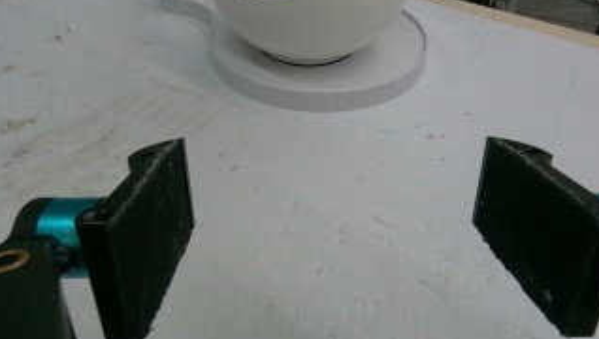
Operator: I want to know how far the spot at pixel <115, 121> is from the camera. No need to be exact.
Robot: Roughly 26cm from the viewpoint.
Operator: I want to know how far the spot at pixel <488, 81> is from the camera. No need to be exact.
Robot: Roughly 30cm from the viewpoint.
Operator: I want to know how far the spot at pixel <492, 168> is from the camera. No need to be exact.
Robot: Roughly 10cm from the viewpoint.
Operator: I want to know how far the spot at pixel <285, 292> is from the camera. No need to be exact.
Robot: Roughly 18cm from the viewpoint.
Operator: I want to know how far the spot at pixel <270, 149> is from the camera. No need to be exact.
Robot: Roughly 24cm from the viewpoint.
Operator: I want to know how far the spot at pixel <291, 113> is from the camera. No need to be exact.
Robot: Roughly 27cm from the viewpoint.
